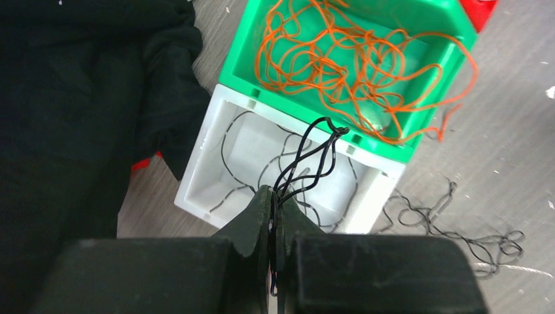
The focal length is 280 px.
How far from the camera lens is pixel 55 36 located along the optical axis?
8.44 inches

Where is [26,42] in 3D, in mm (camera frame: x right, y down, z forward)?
(-184, -86, 205)

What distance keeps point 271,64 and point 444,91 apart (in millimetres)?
156

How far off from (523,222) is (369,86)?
203 mm

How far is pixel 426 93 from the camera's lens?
0.761ft

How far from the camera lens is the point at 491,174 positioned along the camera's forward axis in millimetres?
275

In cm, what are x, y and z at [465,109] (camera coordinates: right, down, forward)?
(18.2, -4.8, 27.0)

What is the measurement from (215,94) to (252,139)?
0.283 feet

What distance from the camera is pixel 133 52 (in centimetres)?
27.4

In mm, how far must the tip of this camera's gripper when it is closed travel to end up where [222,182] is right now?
173

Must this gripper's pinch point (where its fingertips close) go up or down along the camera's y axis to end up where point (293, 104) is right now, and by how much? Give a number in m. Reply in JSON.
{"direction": "up", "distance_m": 0.061}

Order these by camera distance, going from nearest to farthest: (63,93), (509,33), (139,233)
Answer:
1. (63,93)
2. (509,33)
3. (139,233)

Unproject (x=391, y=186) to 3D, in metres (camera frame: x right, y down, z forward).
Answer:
(0.107, 0.026, 0.264)

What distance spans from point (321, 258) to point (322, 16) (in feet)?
0.88

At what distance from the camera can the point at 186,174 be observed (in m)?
0.26

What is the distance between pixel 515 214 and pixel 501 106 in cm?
10.8

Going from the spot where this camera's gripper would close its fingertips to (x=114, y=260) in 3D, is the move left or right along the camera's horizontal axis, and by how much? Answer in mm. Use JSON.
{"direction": "left", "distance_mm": 17}

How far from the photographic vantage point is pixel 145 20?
0.25m

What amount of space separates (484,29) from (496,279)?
0.25 meters

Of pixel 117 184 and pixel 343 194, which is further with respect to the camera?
pixel 343 194

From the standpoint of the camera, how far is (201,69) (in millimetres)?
318

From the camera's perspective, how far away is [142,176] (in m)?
0.36

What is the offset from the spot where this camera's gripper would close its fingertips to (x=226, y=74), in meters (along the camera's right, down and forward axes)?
(-0.039, -0.087, 0.084)

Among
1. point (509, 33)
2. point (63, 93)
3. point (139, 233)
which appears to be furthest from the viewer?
point (139, 233)

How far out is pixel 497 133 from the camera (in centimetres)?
26.8

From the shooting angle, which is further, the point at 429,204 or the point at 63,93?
the point at 429,204

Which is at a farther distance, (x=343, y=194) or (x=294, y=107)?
(x=343, y=194)
